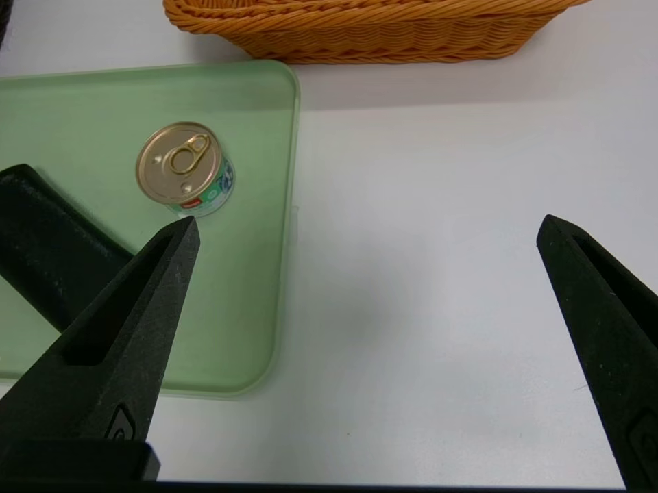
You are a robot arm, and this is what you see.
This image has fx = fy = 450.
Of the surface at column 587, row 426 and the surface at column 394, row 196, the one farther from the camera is the surface at column 394, row 196.
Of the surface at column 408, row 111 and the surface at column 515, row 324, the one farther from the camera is the surface at column 408, row 111.
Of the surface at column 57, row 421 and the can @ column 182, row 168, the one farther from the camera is the can @ column 182, row 168.
